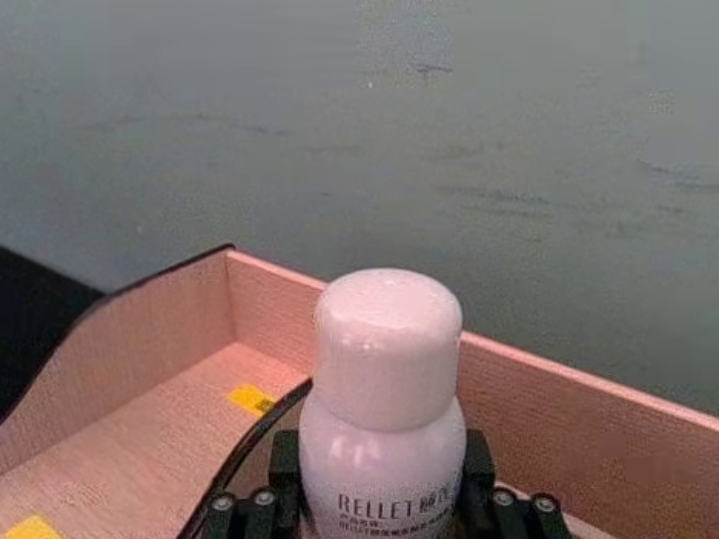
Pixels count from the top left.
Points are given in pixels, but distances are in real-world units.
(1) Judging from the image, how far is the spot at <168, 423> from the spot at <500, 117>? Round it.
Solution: Approx. 21 cm
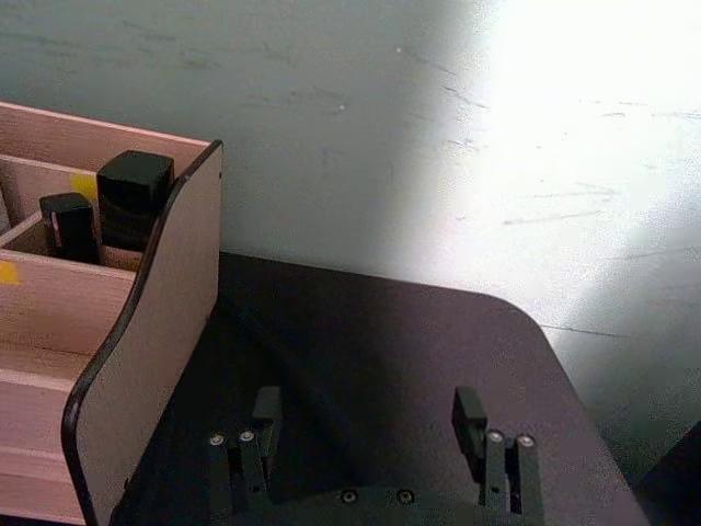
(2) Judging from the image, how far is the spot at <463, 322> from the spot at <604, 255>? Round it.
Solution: Approx. 17 cm
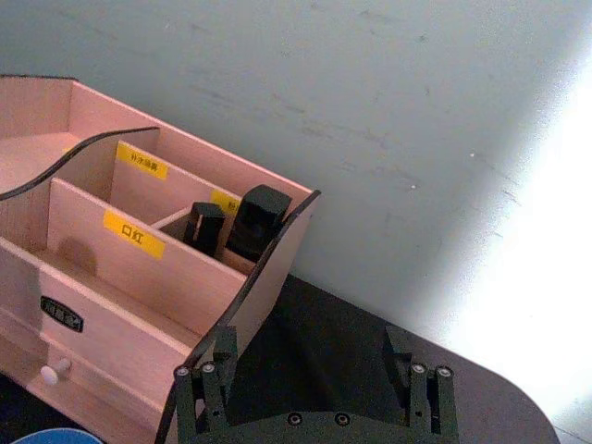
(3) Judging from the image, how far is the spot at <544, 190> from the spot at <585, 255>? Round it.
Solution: Approx. 8 cm
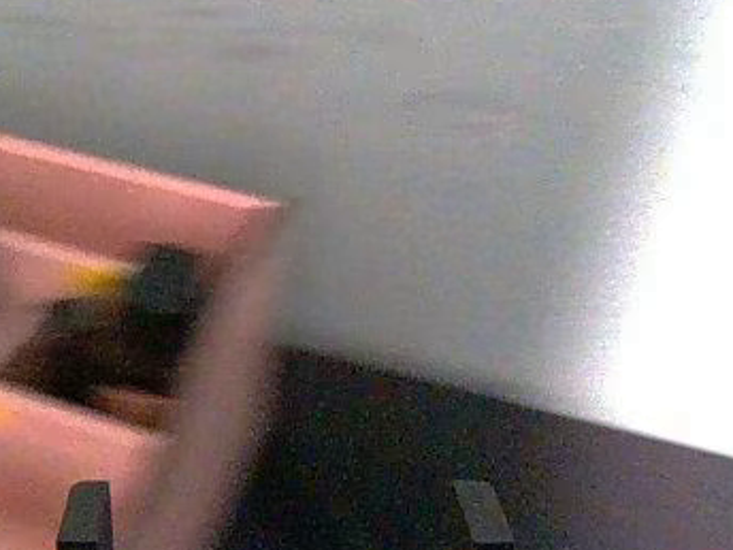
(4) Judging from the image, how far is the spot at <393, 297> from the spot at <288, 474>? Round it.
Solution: Approx. 12 cm
